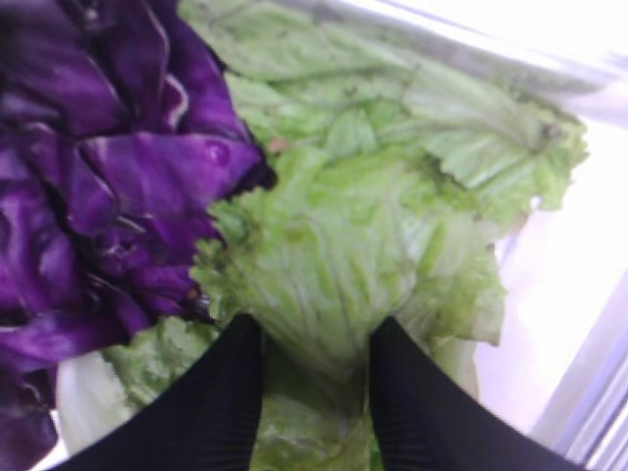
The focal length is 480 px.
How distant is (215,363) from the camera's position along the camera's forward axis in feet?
0.300

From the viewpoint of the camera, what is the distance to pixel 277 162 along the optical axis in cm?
10.7

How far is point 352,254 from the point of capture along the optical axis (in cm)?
10.2

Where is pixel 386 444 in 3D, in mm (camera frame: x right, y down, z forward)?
(15, 50, 107)

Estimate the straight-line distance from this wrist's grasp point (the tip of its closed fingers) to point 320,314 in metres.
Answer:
0.018

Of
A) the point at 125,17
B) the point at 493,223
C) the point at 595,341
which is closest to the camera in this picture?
the point at 125,17

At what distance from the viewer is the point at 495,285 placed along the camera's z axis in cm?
11.8

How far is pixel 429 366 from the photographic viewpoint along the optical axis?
91 mm

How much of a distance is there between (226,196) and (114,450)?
0.059 meters

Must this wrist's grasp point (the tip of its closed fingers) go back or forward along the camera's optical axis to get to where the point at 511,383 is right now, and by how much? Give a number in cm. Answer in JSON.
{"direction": "forward", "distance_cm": 2.5}

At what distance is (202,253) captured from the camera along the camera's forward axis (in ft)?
0.388

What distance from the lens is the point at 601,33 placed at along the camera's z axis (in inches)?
4.34

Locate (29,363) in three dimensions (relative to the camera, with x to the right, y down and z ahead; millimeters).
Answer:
(-67, 34, 113)

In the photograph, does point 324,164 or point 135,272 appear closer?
point 324,164

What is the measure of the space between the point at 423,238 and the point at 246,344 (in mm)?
45

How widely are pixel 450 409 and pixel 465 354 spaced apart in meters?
0.048

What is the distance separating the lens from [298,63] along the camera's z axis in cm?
9.7

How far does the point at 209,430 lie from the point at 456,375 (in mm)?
68

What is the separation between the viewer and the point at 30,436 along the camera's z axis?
11.3 cm

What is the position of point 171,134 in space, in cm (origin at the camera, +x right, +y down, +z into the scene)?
(-3.2, -1.9, 10.6)

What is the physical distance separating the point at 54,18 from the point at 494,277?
11.1cm

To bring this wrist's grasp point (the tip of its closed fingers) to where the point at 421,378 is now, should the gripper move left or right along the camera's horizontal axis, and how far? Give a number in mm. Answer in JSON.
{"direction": "right", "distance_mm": 19}

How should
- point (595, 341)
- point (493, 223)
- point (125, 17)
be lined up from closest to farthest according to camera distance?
point (125, 17) < point (493, 223) < point (595, 341)

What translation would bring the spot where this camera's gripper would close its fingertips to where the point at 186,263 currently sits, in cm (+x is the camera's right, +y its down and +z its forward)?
(-3.3, -2.2, 0.3)

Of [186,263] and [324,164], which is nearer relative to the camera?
[324,164]

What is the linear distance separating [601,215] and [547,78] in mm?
44
